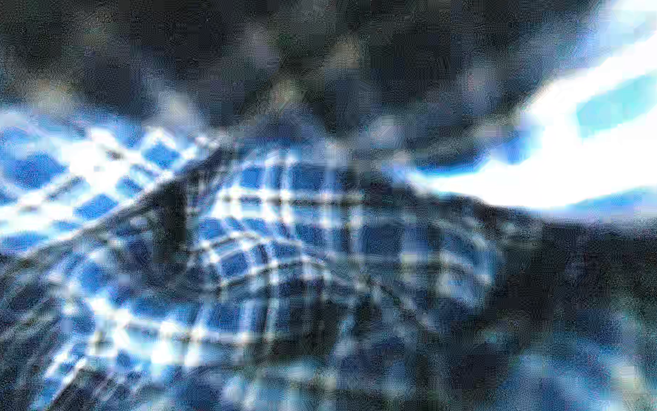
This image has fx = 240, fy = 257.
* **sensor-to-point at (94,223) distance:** 7.2 cm
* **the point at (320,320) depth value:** 9.0 cm
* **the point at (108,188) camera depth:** 6.8 cm
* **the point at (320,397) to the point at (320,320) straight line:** 2.8 cm
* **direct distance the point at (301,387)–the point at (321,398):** 0.8 cm
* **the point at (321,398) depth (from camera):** 6.2 cm
